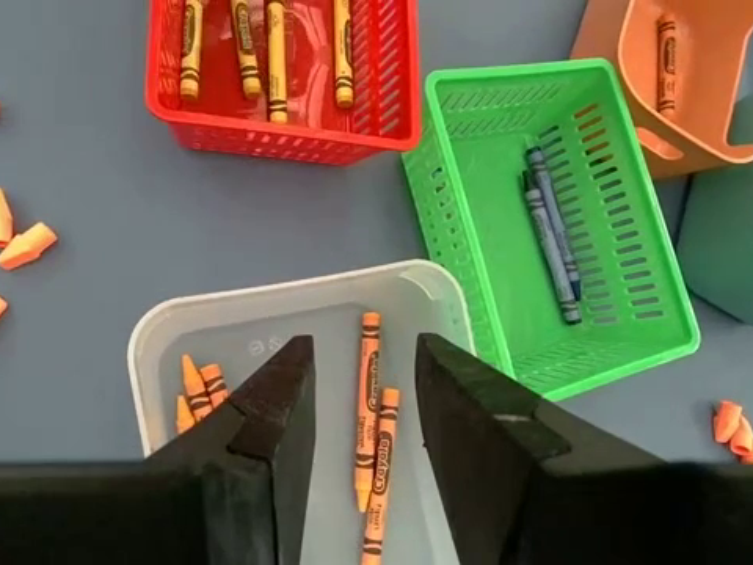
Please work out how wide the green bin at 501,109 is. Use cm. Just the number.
11.3

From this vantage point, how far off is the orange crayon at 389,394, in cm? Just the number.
24.6

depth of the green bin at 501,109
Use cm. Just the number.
26.7

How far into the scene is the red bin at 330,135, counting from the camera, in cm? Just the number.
20.7

